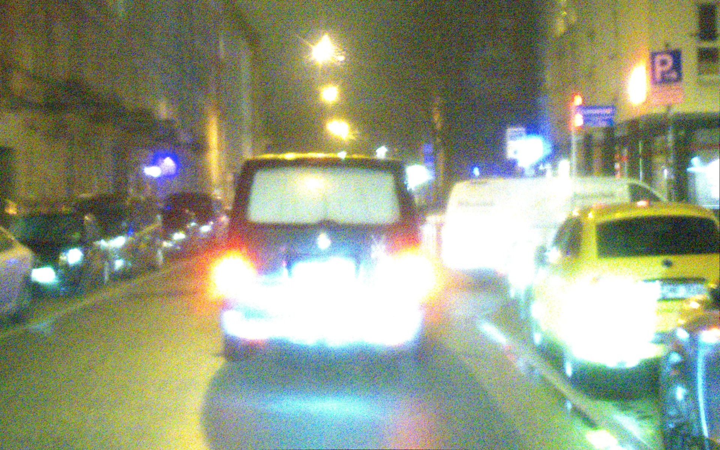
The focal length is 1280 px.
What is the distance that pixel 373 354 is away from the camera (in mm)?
10908

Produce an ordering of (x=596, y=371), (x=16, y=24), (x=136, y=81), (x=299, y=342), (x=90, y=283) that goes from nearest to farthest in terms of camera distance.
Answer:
(x=596, y=371)
(x=299, y=342)
(x=90, y=283)
(x=16, y=24)
(x=136, y=81)

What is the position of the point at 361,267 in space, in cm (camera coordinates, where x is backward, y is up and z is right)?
(-1097, -40, 4)

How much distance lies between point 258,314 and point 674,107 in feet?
21.0

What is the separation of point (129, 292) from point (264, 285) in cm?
1225

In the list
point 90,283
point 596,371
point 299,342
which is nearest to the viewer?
point 596,371

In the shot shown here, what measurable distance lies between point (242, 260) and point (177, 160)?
51659 millimetres

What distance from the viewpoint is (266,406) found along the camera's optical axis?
9.53m

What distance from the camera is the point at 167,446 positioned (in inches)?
314

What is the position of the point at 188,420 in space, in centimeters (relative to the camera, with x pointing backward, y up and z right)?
(-908, -141, -119)

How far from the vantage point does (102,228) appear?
22659 millimetres

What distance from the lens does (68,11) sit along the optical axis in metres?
40.7

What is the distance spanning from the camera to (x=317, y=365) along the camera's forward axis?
36.1ft

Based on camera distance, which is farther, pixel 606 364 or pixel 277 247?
pixel 277 247

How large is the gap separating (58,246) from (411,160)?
498 inches

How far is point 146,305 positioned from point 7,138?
14657mm

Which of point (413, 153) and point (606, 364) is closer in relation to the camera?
point (606, 364)

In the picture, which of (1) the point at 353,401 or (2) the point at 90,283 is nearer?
(1) the point at 353,401

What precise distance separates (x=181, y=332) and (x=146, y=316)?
2.15m

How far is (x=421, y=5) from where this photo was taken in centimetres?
5163

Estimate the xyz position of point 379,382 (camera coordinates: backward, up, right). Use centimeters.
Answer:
(-1085, -136, 18)

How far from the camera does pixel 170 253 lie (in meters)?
36.0

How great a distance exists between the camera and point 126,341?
14.2 metres
